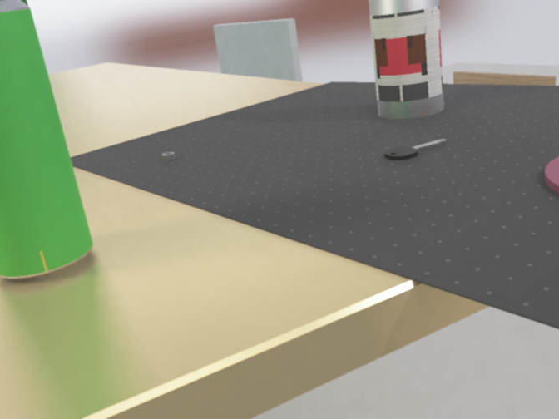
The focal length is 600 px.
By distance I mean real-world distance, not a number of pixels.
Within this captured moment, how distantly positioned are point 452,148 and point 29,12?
0.277 m

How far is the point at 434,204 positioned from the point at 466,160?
78 mm

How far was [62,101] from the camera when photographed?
1012mm

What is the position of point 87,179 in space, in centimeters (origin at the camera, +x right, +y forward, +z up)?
(-15.6, 47.8, 2.4)

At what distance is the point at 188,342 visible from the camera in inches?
8.87

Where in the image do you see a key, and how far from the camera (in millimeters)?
[409,150], 412 millimeters

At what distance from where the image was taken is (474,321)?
1.775m

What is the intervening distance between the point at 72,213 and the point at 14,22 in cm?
9.5

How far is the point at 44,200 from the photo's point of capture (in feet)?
0.947

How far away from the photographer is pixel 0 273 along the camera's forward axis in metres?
0.299

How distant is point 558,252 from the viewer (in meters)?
0.252

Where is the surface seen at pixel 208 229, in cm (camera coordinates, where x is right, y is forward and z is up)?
(-4.0, 33.5, -1.1)

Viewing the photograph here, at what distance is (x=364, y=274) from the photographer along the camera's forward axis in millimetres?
258

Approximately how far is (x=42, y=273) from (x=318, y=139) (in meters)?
0.263

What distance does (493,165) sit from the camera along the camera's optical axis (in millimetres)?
368

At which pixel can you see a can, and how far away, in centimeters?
(6,135), 27.3 centimeters
